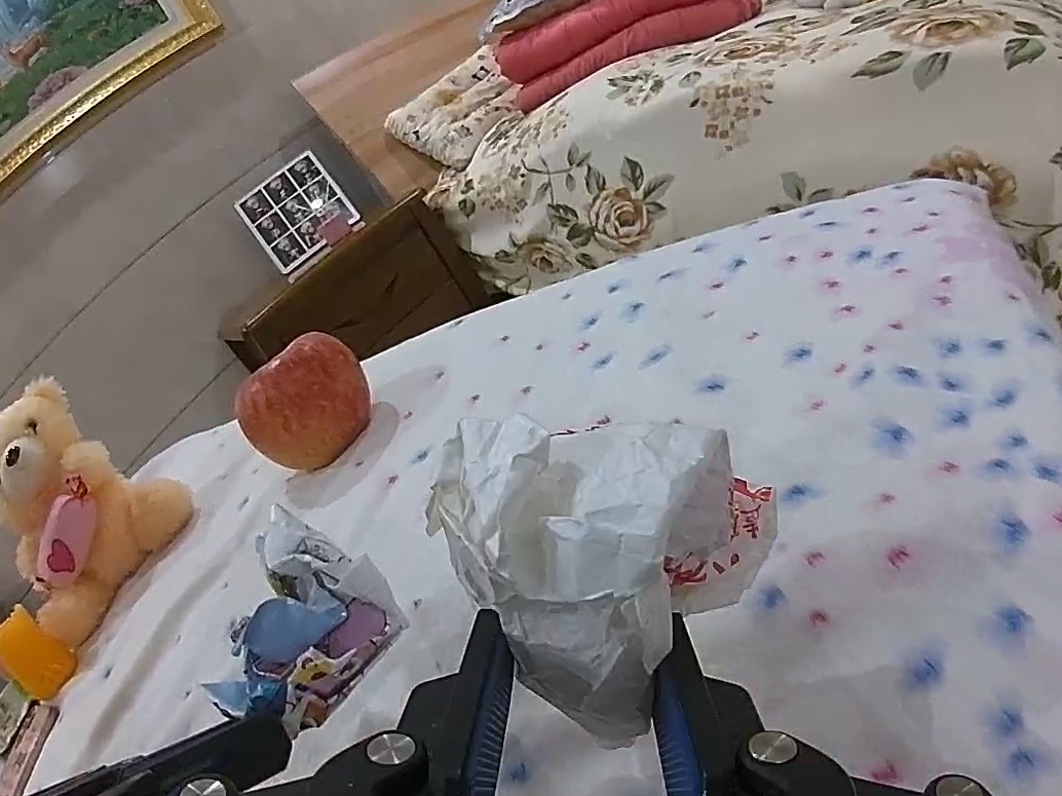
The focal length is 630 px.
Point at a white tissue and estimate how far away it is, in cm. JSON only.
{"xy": [568, 532], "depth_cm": 9.2}
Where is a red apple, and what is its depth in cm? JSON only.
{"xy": [305, 403], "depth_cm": 36.3}
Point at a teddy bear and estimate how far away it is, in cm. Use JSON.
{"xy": [37, 458], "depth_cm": 39.5}
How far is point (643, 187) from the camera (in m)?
1.011
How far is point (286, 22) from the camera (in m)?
1.334
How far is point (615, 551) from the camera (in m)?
0.090
